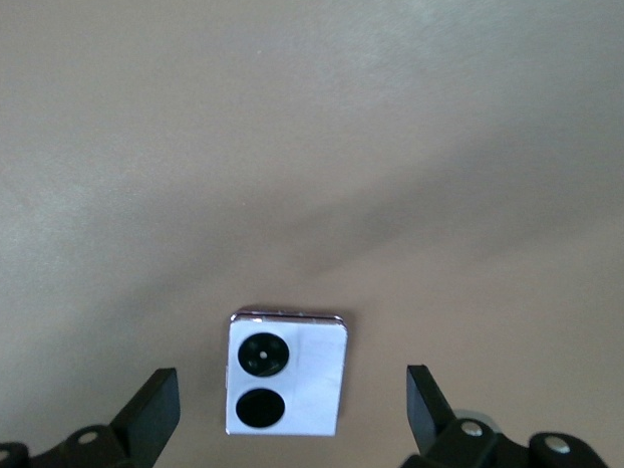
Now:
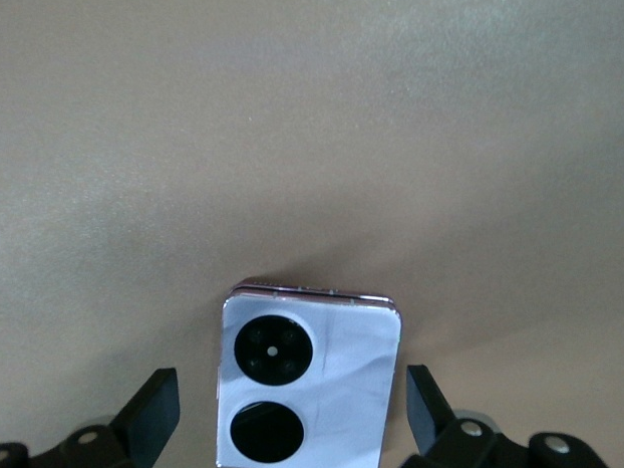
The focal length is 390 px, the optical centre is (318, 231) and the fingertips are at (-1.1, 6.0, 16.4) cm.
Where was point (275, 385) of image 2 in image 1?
[265, 376]
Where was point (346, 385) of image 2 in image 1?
[312, 374]
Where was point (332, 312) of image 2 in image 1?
[301, 329]
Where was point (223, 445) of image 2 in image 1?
[230, 418]
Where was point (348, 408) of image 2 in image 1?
[314, 390]
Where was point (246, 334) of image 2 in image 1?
[245, 345]
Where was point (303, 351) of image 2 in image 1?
[283, 354]
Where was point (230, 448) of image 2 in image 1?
[236, 420]
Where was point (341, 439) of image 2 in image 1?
[310, 411]
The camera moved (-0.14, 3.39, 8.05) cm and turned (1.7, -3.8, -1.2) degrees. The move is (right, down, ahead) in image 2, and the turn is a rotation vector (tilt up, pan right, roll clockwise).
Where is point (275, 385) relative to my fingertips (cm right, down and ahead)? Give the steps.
Same point in image 1: (265, 376)
Lens distortion: small, but the parallax is too slight for a reliable depth
Depth by eye ~ 15.7 cm
Right of the camera = (x - centre x) * depth / focal length = (275 - 318) * 15.7 / 390 = -1.7 cm
Down from the camera = (y - centre y) * depth / focal length = (385 - 231) * 15.7 / 390 = 6.2 cm
From the fingertips = (right, down, depth) - fingertips = (-1.7, 6.2, 15.7) - (-1.1, 6.0, 16.4) = (-0.6, 0.2, -0.7) cm
Would closing now pinch that exact spot? yes
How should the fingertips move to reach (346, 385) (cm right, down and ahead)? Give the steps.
Same point in image 1: (312, 374)
Lens distortion: small, but the parallax is too slight for a reliable depth
Depth by eye ~ 15.9 cm
Right of the camera = (x - centre x) * depth / focal length = (346 - 318) * 15.9 / 390 = 1.1 cm
Down from the camera = (y - centre y) * depth / focal length = (385 - 231) * 15.9 / 390 = 6.3 cm
From the fingertips = (right, down, depth) - fingertips = (1.1, 6.3, 15.9) - (-1.1, 6.0, 16.4) = (2.2, 0.3, -0.5) cm
Would closing now pinch that exact spot? maybe
